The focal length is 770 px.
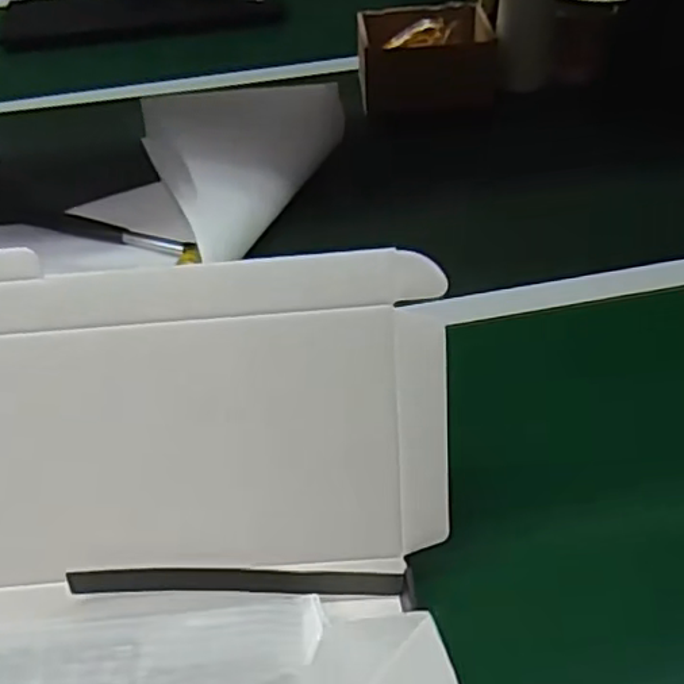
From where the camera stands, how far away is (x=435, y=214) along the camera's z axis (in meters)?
0.942

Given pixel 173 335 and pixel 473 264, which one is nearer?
pixel 173 335

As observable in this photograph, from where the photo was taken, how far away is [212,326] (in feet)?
1.421

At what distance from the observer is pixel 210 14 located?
1.175 meters

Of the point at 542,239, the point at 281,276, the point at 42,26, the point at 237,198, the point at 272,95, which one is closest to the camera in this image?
the point at 281,276

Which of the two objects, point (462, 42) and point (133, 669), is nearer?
point (133, 669)

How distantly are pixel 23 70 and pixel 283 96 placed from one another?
1.897 ft

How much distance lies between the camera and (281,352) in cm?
43.8

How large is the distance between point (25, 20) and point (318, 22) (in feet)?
1.461

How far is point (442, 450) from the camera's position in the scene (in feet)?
1.450

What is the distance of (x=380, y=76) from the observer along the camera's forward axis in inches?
36.64

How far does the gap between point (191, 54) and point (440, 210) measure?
1.744 feet

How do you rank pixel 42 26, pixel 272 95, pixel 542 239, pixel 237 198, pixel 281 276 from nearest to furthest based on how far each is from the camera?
pixel 281 276 → pixel 237 198 → pixel 272 95 → pixel 542 239 → pixel 42 26

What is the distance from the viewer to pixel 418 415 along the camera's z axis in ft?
1.423

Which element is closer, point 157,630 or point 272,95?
point 157,630

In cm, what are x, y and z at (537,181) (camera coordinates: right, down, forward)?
(22.6, -18.5, 89.2)

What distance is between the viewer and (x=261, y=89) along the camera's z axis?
31.63 inches

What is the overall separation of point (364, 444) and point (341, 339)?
66 mm

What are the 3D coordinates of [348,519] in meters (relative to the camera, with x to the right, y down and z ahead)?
(0.004, 0.109, 0.472)

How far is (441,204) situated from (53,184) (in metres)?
0.500

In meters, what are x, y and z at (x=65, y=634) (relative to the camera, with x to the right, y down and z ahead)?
(-0.160, 0.170, 0.444)

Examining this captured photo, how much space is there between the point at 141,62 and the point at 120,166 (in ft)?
0.875

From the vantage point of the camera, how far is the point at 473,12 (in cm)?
96.7
